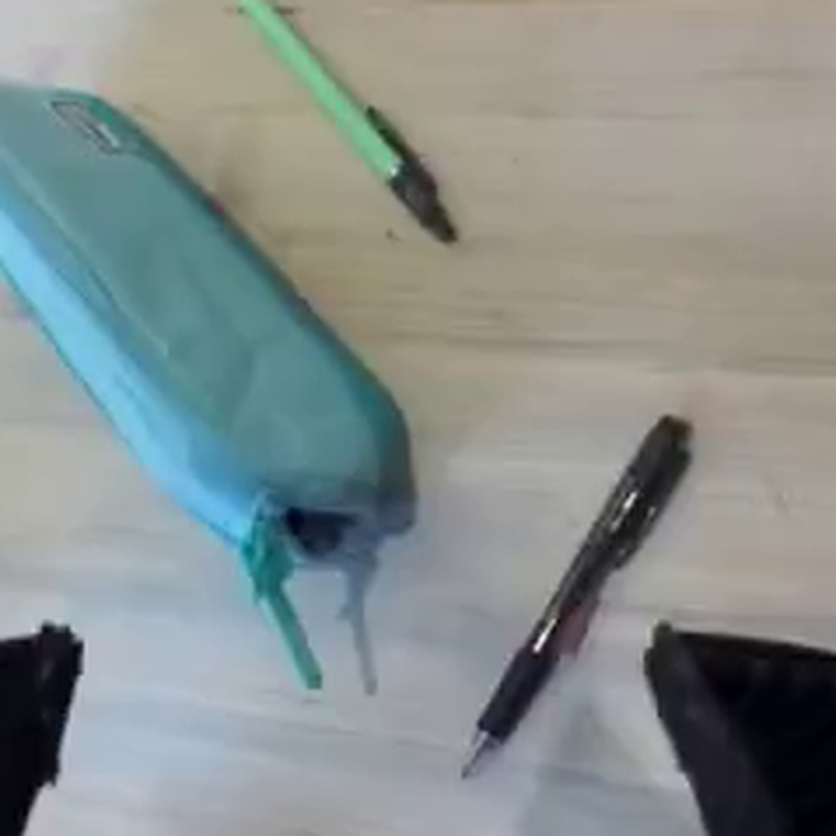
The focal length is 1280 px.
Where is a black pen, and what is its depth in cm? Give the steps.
Location: (592, 589)
Edge pixels: (465, 775), (684, 425)
Size in the image = √((684 − 465)² + (775 − 425)²) = 413 px
Real size ≈ 14.5 cm
Depth = focal length × real size ÷ size in the image = 1280 × 14.5 ÷ 413 = 44.9 cm
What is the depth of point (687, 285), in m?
0.453
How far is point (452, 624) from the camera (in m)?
0.467
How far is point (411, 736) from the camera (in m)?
0.468
